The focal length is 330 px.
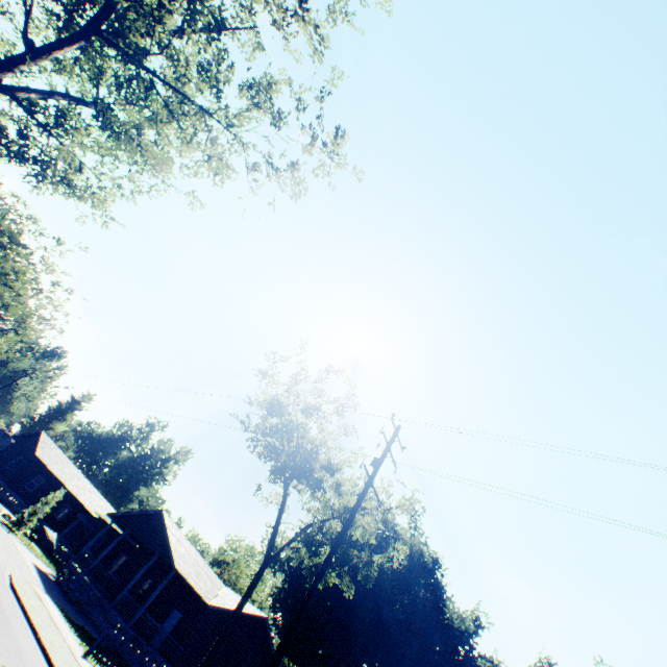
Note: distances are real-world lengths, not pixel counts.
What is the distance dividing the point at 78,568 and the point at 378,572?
32.8 metres

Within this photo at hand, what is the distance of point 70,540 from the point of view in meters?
40.3

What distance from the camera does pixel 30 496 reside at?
37.6 m

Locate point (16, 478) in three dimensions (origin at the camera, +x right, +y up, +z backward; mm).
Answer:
(-34851, -15966, -36625)

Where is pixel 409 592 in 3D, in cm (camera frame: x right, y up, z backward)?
(937, -3213, -4138)

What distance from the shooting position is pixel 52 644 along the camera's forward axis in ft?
36.9

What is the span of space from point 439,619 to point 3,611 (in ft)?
152

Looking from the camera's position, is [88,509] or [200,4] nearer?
[200,4]

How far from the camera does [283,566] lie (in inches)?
1622

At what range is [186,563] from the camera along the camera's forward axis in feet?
76.4

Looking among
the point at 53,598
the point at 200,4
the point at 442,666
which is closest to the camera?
the point at 200,4

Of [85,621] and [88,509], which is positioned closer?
[85,621]

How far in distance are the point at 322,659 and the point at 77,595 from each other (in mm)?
33492

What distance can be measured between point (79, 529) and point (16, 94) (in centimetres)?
4773

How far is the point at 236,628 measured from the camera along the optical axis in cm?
2511

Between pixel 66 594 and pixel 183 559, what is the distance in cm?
674

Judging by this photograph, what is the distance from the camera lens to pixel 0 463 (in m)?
39.5

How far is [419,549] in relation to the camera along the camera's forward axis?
4344cm

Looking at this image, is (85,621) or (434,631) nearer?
(85,621)

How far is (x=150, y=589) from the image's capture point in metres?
26.7

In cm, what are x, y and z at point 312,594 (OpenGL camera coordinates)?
(-63, -772, -987)

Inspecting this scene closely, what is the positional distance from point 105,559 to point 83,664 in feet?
78.4

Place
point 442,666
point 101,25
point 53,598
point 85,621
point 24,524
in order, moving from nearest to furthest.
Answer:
point 101,25, point 53,598, point 85,621, point 24,524, point 442,666
